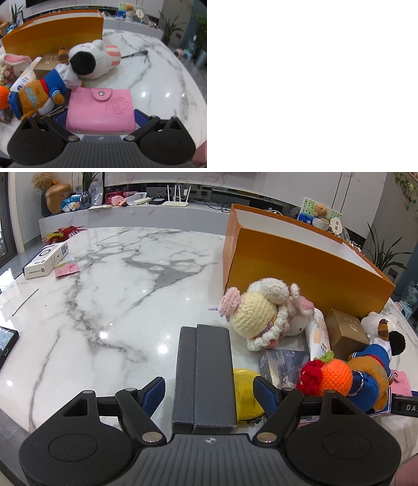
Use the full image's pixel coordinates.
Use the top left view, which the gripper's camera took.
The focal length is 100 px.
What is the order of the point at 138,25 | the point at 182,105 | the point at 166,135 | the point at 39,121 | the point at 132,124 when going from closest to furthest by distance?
1. the point at 166,135
2. the point at 39,121
3. the point at 132,124
4. the point at 182,105
5. the point at 138,25

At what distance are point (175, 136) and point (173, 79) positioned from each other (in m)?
0.233

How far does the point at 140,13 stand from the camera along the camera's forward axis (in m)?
1.019

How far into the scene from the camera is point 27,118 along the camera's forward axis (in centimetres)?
6.6

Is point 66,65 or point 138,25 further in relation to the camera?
point 138,25

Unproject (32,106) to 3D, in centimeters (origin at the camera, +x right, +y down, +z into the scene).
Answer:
(-8.7, 2.6, 9.4)

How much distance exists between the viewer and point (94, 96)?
0.123 metres

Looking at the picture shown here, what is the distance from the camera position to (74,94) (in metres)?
0.128

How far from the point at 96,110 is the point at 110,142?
2.60 inches

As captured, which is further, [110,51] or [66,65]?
[110,51]

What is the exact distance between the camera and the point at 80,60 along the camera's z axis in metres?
0.126

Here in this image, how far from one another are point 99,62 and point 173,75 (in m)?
0.230

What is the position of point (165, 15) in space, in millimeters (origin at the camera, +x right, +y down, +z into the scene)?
(1154, -1296, 1100)

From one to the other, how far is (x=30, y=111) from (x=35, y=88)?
0.100 feet

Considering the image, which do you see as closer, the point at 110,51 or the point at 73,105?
the point at 73,105

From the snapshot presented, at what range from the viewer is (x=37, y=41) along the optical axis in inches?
7.32

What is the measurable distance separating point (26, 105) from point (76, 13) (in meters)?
0.364

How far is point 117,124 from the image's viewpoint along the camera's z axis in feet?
0.352

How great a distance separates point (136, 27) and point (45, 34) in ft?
4.267

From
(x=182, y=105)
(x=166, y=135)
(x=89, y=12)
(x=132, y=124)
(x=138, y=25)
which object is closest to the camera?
(x=166, y=135)

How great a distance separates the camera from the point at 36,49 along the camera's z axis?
201 mm

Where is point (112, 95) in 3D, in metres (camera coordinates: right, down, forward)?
(0.014, 0.013, 0.130)

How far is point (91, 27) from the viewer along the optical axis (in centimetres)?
19.1
